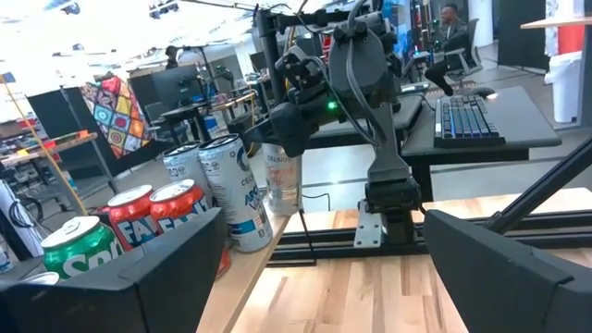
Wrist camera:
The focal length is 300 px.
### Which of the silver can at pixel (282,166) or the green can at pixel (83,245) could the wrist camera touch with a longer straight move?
the silver can

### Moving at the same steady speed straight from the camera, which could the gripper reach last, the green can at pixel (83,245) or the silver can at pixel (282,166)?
the silver can

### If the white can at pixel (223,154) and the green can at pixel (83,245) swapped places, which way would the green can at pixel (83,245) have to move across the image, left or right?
right

